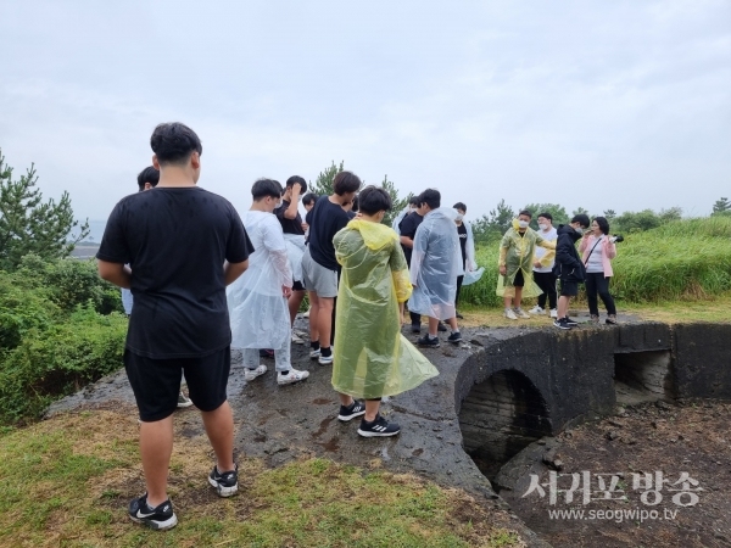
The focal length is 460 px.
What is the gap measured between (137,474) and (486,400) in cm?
528

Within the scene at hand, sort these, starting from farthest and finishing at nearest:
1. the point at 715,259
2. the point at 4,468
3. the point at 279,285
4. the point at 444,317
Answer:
the point at 715,259
the point at 444,317
the point at 279,285
the point at 4,468

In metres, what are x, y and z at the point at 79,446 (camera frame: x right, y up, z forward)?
(-1.90, -1.15, 3.10)

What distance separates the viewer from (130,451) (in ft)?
10.1

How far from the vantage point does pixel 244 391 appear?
4.20m

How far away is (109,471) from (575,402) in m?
6.44

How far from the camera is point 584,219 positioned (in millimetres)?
6691

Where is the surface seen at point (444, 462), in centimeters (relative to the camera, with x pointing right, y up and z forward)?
(52, -123, 305)

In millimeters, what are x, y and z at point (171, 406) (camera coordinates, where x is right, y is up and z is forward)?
(-920, -626, 2201)

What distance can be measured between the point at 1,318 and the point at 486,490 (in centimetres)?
544

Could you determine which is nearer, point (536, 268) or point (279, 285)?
point (279, 285)

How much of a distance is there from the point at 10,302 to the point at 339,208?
4.47 meters

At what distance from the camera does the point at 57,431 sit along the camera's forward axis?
3.33 meters

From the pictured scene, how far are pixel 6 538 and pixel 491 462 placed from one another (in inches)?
231

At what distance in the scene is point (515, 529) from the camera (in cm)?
235

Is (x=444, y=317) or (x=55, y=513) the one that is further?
(x=444, y=317)

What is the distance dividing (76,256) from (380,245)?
10.5 m

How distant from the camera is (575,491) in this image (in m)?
5.53

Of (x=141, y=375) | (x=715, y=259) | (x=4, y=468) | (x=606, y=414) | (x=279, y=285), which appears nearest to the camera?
(x=141, y=375)

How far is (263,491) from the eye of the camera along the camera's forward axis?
2631 millimetres

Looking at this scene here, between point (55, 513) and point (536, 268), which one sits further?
point (536, 268)

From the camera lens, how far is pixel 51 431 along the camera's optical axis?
3.35 metres

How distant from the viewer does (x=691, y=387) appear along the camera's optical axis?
25.2 feet
